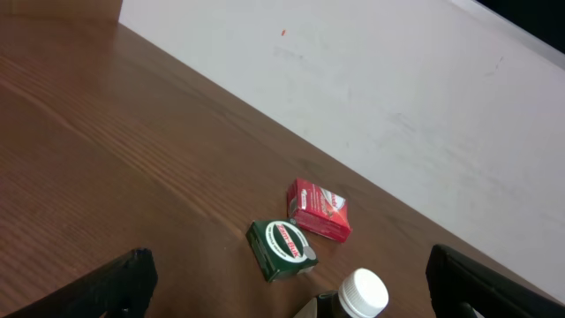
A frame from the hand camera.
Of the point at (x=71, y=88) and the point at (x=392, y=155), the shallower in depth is the point at (x=71, y=88).
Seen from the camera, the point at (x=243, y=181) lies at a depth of 41.3cm.
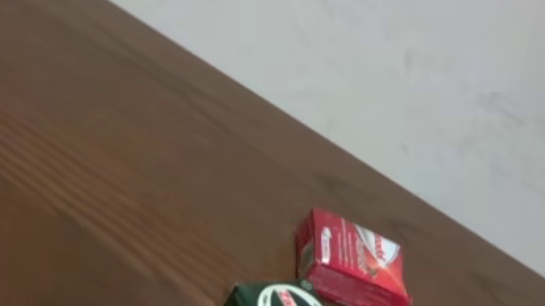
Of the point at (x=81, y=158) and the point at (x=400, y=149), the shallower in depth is the point at (x=81, y=158).
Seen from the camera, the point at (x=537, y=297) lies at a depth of 56.2cm.
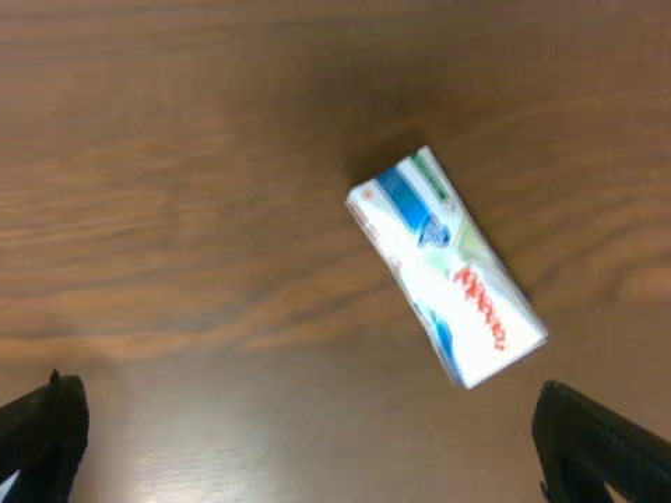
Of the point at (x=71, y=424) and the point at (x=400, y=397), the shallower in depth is the point at (x=71, y=424).
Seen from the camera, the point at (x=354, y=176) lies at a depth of 27.4cm.
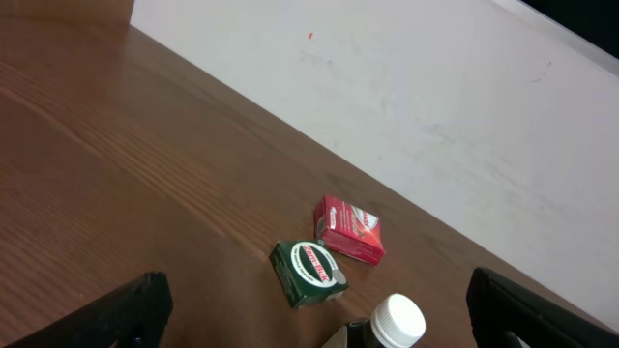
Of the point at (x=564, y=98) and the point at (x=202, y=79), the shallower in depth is the point at (x=564, y=98).
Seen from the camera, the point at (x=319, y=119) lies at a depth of 62.1cm.
